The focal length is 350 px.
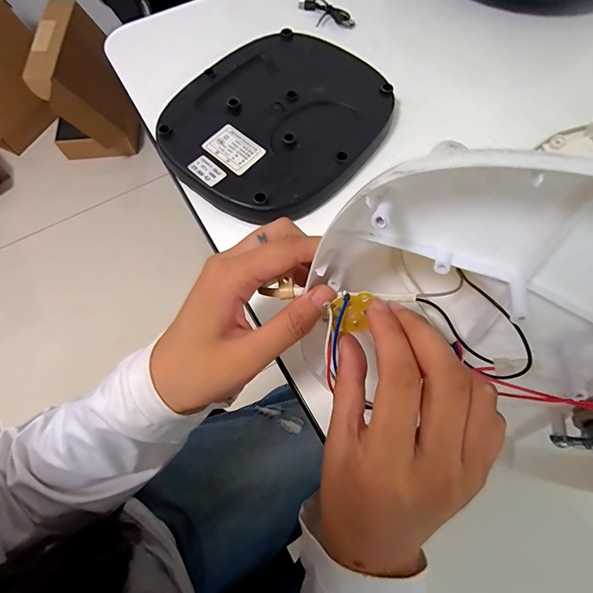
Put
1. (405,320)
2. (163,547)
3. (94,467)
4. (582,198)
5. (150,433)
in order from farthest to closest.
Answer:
1. (163,547)
2. (94,467)
3. (150,433)
4. (405,320)
5. (582,198)

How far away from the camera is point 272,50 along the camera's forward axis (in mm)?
367

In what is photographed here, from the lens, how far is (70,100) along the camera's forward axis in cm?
107.9

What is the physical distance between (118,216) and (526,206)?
1.360 metres

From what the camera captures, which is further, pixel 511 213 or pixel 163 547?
pixel 163 547

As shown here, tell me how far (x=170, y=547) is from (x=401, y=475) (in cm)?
33.5

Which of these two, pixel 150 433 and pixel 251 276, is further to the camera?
pixel 150 433

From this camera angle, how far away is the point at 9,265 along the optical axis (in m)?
1.184

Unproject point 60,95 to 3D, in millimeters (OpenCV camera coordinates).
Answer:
(-715, -609, 1062)

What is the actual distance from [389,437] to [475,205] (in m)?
0.103

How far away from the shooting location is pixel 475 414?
0.490 feet

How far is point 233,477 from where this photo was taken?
1.334ft

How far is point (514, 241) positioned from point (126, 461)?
0.260 m

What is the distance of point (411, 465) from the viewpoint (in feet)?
0.465

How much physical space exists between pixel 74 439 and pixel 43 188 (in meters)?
1.350

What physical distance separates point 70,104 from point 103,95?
0.372 feet

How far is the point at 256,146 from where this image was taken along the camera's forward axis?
319 millimetres

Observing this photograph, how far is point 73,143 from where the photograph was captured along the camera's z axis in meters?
1.190

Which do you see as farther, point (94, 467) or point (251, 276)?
point (94, 467)

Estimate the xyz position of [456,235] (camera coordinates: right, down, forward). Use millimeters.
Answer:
(73, -28, 161)

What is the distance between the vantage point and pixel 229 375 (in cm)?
17.5

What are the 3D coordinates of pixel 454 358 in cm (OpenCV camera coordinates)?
(6.8, 2.7, 15.2)

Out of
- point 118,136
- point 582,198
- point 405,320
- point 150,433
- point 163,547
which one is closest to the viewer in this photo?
point 582,198
